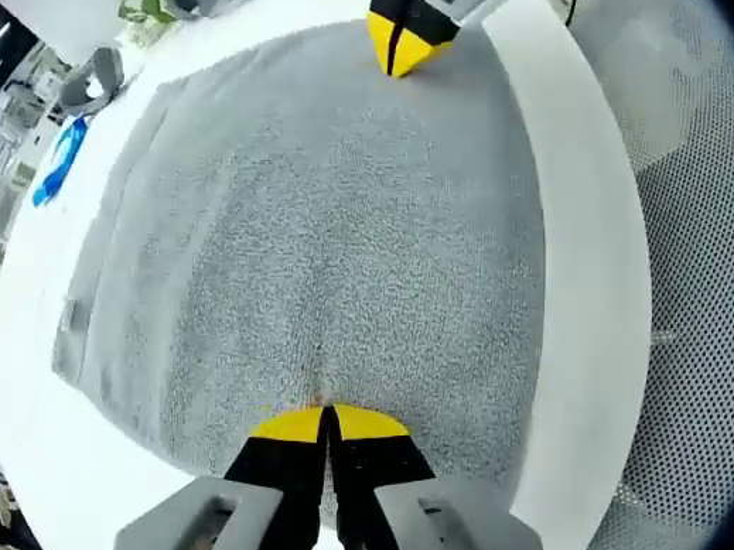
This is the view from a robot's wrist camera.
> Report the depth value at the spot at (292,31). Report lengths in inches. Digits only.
8.6
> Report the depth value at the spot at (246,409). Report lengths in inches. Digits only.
4.9
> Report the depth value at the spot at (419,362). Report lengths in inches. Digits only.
4.6
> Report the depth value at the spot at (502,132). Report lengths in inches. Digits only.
5.6
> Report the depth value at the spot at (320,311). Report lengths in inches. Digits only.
5.2
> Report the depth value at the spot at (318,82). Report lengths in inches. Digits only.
7.0
